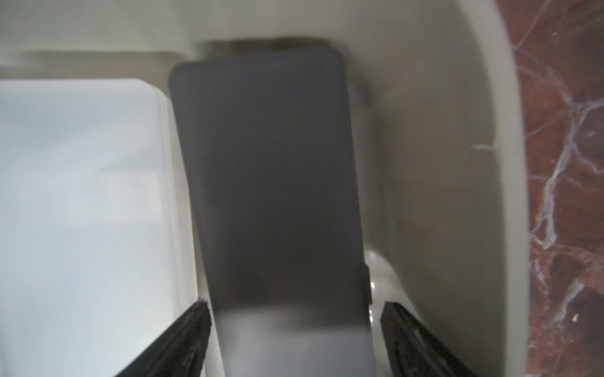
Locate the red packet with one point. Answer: not in this picture
